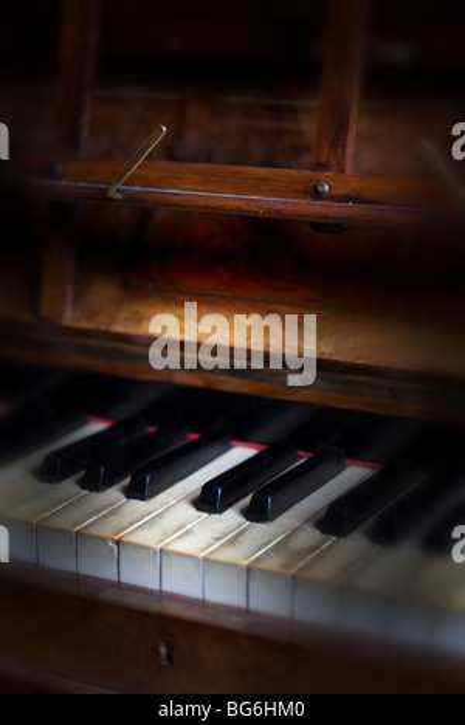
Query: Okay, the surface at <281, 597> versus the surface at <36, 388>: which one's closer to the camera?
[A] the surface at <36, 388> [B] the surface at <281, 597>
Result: B
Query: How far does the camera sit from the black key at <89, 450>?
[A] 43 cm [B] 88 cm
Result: B
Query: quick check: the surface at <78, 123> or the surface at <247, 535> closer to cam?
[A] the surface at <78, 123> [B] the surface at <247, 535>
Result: B
